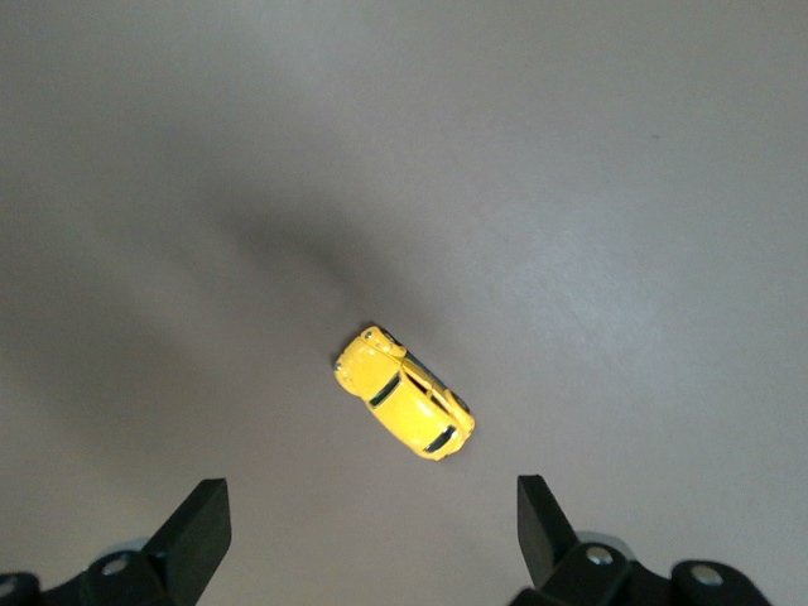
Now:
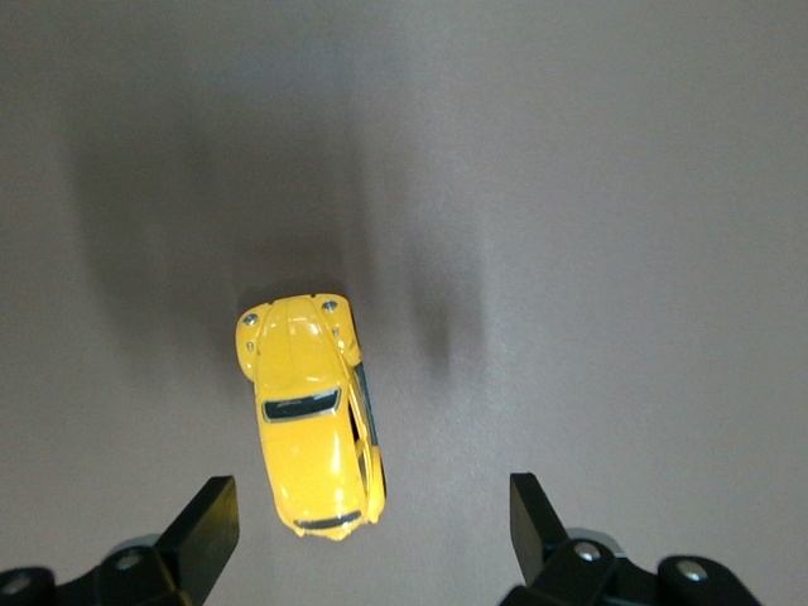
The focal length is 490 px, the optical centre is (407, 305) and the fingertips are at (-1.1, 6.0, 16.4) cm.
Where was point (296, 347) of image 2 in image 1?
[366, 366]
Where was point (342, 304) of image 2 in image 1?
[375, 330]
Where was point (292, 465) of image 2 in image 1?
[404, 422]
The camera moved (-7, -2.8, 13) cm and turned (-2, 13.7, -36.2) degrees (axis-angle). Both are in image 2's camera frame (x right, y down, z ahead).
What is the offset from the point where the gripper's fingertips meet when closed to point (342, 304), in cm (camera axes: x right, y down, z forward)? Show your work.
Match in image 1: (375, 330)
Lens distortion: small
With the camera's turn undone = (375, 330) rotated by (2, -13.7, 36.2) degrees = (257, 253)
Shift in x = 257 - 342 = -85 px
Pixels from centre = 257 - 407 = -150 px
Depth = (focal length * move right - pixels from centre * move ahead) / shift = (490 * (-7) - (-150) * 13) / (-85) = (-3430 - (-1950)) / (-85) = -1480 / (-85) = 17.4 cm
Right of the camera = (x - centre x) * depth / focal length = (342 - 407) * 17.4 / 490 = -2.3 cm
Down from the camera = (y - centre y) * depth / focal length = (304 - 305) * 17.4 / 490 = 0.0 cm
From the fingertips = (right, down, depth) - fingertips = (-2.3, 0.0, 17.4) - (-1.1, 6.0, 16.4) = (-1.2, -6.0, 1.0) cm
Between the fingers? no
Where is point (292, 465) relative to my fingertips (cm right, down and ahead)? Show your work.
Match in image 1: (404, 422)
Lens distortion: small
With the camera's turn undone = (404, 422) rotated by (2, -13.7, 36.2) degrees = (225, 348)
Shift in y = 348 - 465 = -117 px
Pixels from centre = 348 - 305 = 43 px
Depth = (focal length * move down - pixels from centre * move ahead) / shift = (490 * (-2.8) - 43 * 13) / (-117) = (-1372 - 559) / (-117) = -1931 / (-117) = 16.5 cm
Right of the camera = (x - centre x) * depth / focal length = (292 - 407) * 16.5 / 490 = -3.9 cm
Down from the camera = (y - centre y) * depth / focal length = (465 - 305) * 16.5 / 490 = 5.4 cm
From the fingertips = (right, down, depth) - fingertips = (-3.9, 5.4, 16.5) - (-1.1, 6.0, 16.4) = (-2.8, -0.6, 0.1) cm
Between the fingers? maybe
